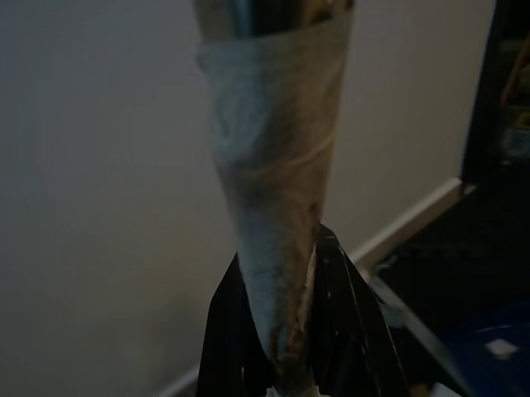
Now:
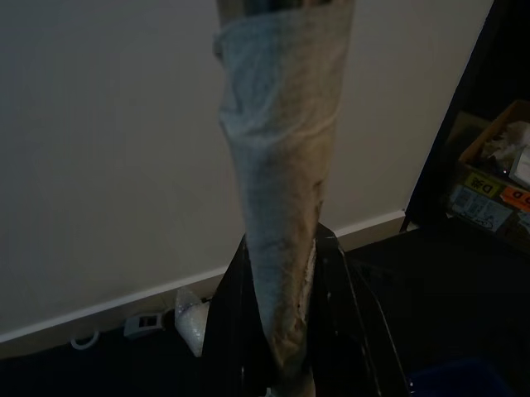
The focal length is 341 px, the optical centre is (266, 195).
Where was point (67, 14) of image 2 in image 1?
[67, 142]
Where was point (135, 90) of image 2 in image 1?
[157, 182]
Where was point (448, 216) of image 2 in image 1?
[505, 163]
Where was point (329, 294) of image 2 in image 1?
on the gripper
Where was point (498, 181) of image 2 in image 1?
out of view
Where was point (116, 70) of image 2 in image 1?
[132, 172]
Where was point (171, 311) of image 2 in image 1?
hidden
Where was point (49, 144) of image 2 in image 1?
[93, 264]
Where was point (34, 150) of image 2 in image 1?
[81, 275]
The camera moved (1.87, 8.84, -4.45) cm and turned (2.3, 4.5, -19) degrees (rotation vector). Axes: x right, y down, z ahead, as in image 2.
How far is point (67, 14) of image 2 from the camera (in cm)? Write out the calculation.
Match in image 1: (67, 142)
Lens distortion: small
Corrected for the turn = (67, 142) rotated by (-2.3, -4.5, 19) degrees = (59, 85)
Shift in y = 85 − 14 = 71 px
Pixels from centre = 85 − 195 = -110 px
Depth = (focal length × move down − pixels from centre × move ahead) ÷ shift = (341 × 8.84 − (-110) × (-4.45)) ÷ 71 = (3014.44 − 489.5) ÷ 71 = 2524.94 ÷ 71 = 35.6 cm
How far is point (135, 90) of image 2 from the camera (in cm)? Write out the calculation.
Match in image 1: (157, 182)
Lens distortion: small
Corrected for the turn = (157, 182) rotated by (-2.3, -4.5, 19) degrees = (136, 155)
Shift in y = 155 − 90 = 65 px
Pixels from centre = 155 − 195 = -40 px
Depth = (focal length × move down − pixels from centre × move ahead) ÷ shift = (341 × 8.84 − (-40) × (-4.45)) ÷ 65 = (3014.44 − 178) ÷ 65 = 2836.44 ÷ 65 = 43.6 cm
